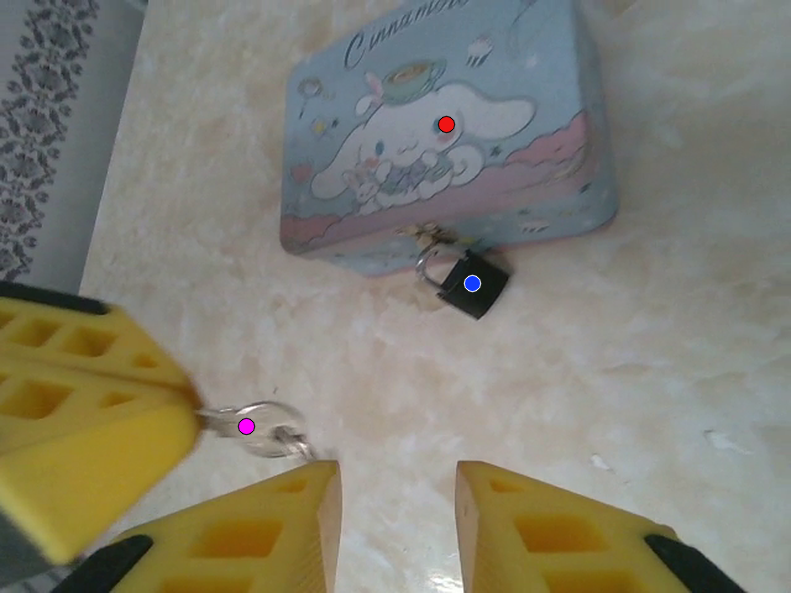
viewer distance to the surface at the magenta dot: 4.5 in
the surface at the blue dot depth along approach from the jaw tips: 6.9 in
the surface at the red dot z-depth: 9.1 in
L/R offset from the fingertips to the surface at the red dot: right 1.0 in
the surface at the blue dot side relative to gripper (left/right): right
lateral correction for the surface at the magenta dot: left
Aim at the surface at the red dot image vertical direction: up
